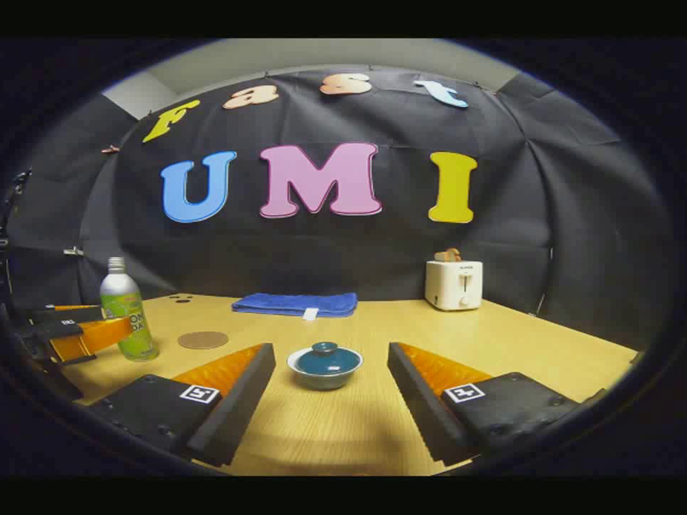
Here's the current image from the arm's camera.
Which is nearer to the camera, would you say: the teacup at [325, 365] or the spot at pixel [403, 184]?
The teacup at [325, 365].

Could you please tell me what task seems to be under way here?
The gripper seems to be approaching a small lidded bowl on the table, perhaps to grasp it or its lid.

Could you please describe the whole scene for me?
A gripper with black and orange fingers reaches over a light wooden-look table towards a small dish with a dark teal lid. A green bottle and a round brown mat are on the left, a folded blue cloth lies towards the back, and a white toaster stands on the right. Behind the table, a black backdrop carries colourful letters spelling "Fast UMI".

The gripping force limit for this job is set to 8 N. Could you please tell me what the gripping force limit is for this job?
The gripping force limit is 8 N.

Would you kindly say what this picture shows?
It shows a wide-angle view of a wooden-look table with a few household items on it, seen between two gripper fingers, with colourful letters on a black backdrop behind.

Camera-to-spot at pixel [481, 348] range? Measure in cm.
28.4 centimeters.

Can you tell if the spot at pixel [318, 298] is closer to the camera than the spot at pixel [424, 388]?
No.

